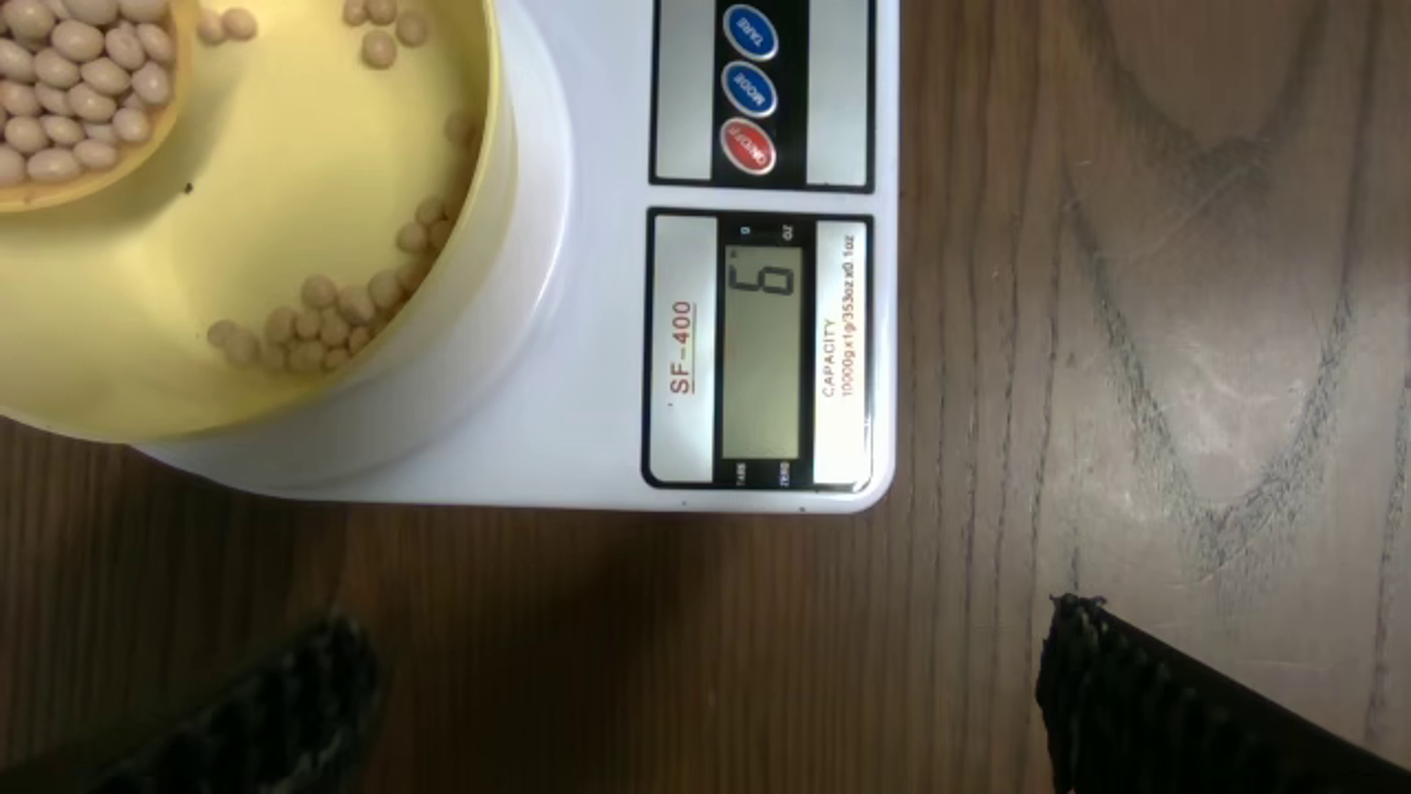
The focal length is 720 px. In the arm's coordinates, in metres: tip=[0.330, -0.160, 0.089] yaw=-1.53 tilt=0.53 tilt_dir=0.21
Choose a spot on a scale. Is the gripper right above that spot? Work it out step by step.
Scale: pixel (658, 373)
Going straight down, the gripper lands at: (742, 549)
Error right in the picture ≈ -0.019 m
Error up in the picture ≈ 0.044 m
Picture right, in the arm's axes = (cos(yaw), sin(yaw)) = (cos(-1.53), sin(-1.53)) = (0.041, -0.999)
Picture up, in the arm's axes = (-sin(yaw), cos(yaw)) = (0.999, 0.041)
Move = error right · picture right + error up · picture up = -0.019 · (0.041, -0.999) + 0.044 · (0.999, 0.041) = (0.043, 0.021) m
Goal = tip + move = (0.330, -0.160) + (0.043, 0.021) = (0.373, -0.139) m
Distance to move = √(0.043² + 0.021²) = 0.048 m
Lined up (within 0.02 m)? 0.048 ≥ 0.02, so no
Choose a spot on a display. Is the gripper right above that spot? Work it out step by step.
Display: pixel (761, 267)
Going straight down, the gripper lands at: (742, 549)
Error right in the picture ≈ 0.005 m
Error up in the picture ≈ 0.071 m
Picture right, in the arm's axes = (cos(yaw), sin(yaw)) = (cos(-1.53), sin(-1.53)) = (0.041, -0.999)
Picture up, in the arm's axes = (-sin(yaw), cos(yaw)) = (0.999, 0.041)
Move = error right · picture right + error up · picture up = 0.005 · (0.041, -0.999) + 0.071 · (0.999, 0.041) = (0.071, -0.002) m
Goal = tip + move = (0.330, -0.160) + (0.071, -0.002) = (0.401, -0.162) m
Distance to move = √(0.071² + (-0.002)²) = 0.071 m
Lined up (within 0.02 m)? 0.071 ≥ 0.02, so no
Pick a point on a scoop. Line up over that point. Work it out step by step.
Scoop: pixel (31, 197)
Going straight down, the gripper lands at: (742, 549)
Error right in the picture ≈ -0.136 m
Error up in the picture ≈ 0.075 m
Picture right, in the arm's axes = (cos(yaw), sin(yaw)) = (cos(-1.53), sin(-1.53)) = (0.041, -0.999)
Picture up, in the arm's axes = (-sin(yaw), cos(yaw)) = (0.999, 0.041)
Move = error right · picture right + error up · picture up = -0.136 · (0.041, -0.999) + 0.075 · (0.999, 0.041) = (0.069, 0.139) m
Goal = tip + move = (0.330, -0.160) + (0.069, 0.139) = (0.399, -0.021) m
Distance to move = √(0.069² + 0.139²) = 0.155 m
Already lined up (within 0.02 m)? 0.155 ≥ 0.02, so no
